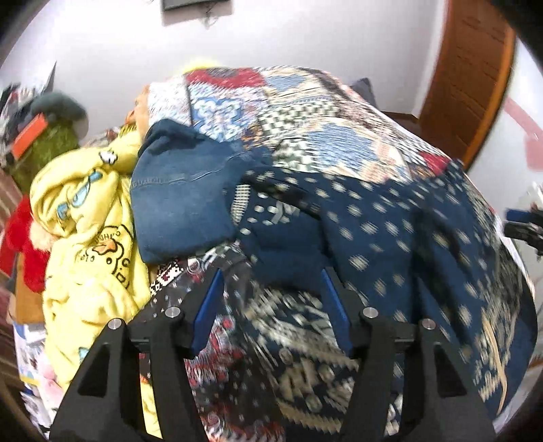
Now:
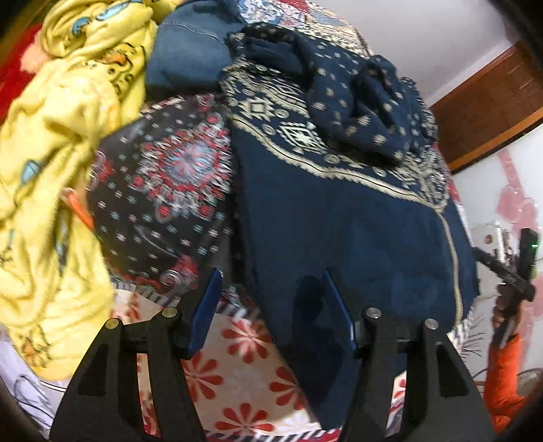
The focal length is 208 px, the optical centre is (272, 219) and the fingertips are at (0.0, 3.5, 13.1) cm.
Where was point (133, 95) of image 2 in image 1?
[136, 272]
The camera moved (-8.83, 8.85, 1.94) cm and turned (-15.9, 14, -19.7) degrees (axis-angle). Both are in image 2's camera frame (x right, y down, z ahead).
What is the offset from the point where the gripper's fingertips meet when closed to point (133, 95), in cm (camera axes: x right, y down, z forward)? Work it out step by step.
Same point in image 1: (136, 272)
Lens distortion: too large to triangulate
Depth by eye ≈ 18.0 cm
Right of the camera ≈ -17.2 cm
Down from the camera ≈ -15.4 cm
Offset = (right, down, depth) − fingertips = (-17.2, -15.4, 18.0) − (0.0, 3.5, 13.1) = (-17.2, -18.9, 4.9) cm
Is that point where the fingertips would close? no
